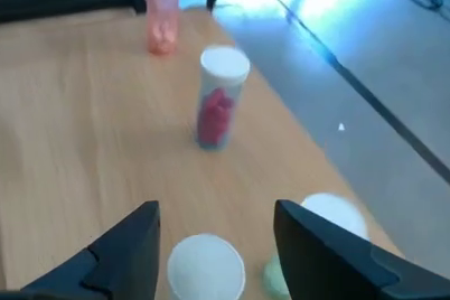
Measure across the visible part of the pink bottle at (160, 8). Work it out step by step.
Physical size ≈ 2.3 cm
Edges: (147, 8), (178, 8)
Size in pixels = 178 − 147 = 31 px
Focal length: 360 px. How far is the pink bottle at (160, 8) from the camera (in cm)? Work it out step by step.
Distance from the camera = focal length × physical size ÷ size in pixels = 360 × 2.3 ÷ 31 = 26.7 cm
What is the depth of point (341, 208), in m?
0.140
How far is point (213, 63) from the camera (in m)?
0.192
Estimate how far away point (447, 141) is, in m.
1.665
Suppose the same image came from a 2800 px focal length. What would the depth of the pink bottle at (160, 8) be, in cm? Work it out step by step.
Distance from the camera = focal length × physical size ÷ size in pixels = 2800 × 2.3 ÷ 31 = 207.7 cm
